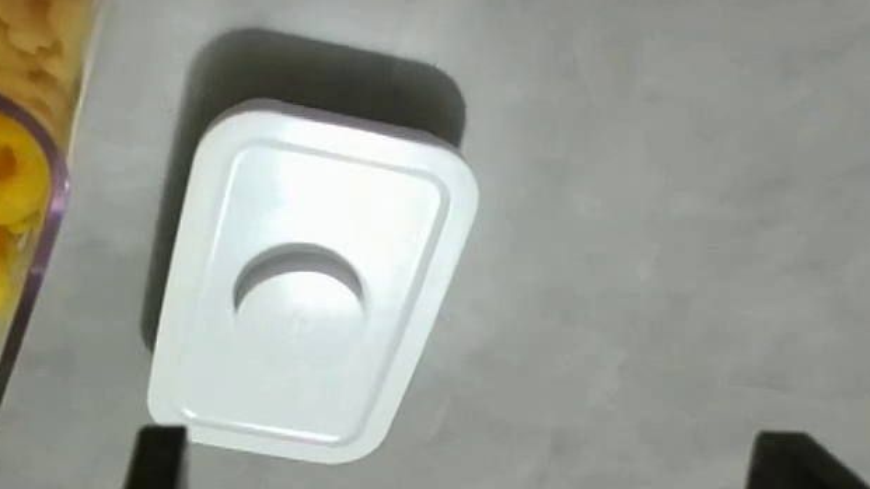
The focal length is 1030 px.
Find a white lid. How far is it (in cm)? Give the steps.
Location: (328, 208)
Edge pixels: (173, 258), (436, 313)
Span in pixels = √((436 - 173)² + (313 - 258)²) = 269 px
Real span ≈ 10.6 cm
Depth = focal length × real span / span in pixels = 1030 × 10.6 / 269 = 40.6 cm
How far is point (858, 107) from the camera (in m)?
0.39
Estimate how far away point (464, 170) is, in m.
0.37
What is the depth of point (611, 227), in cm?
41.8
